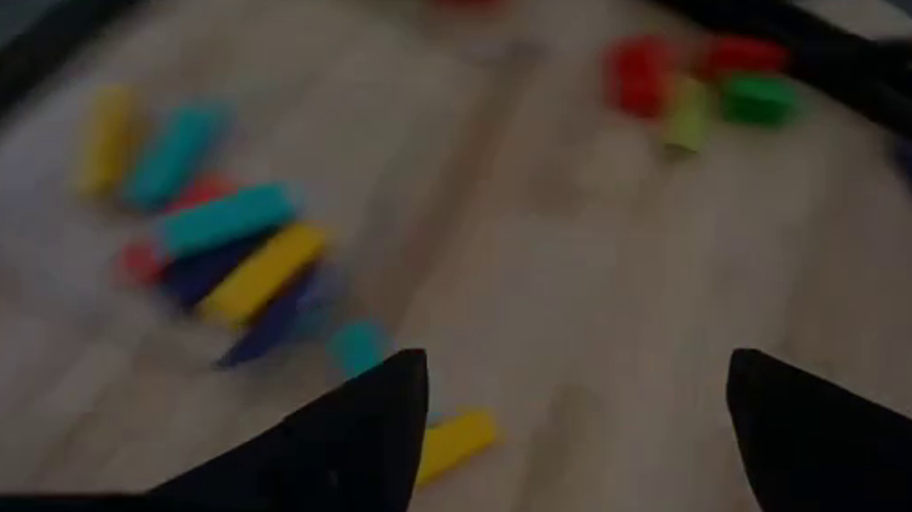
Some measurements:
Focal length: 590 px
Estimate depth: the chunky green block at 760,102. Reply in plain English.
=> Approximately 49 centimeters.
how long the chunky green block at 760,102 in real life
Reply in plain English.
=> Around 6 centimeters long.
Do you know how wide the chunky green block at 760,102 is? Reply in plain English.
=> Around 4 centimeters, I'd say.
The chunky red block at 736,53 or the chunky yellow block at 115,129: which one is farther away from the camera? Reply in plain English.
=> Probably the chunky red block.
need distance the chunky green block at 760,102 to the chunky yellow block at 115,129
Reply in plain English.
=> Close to 46 centimeters.
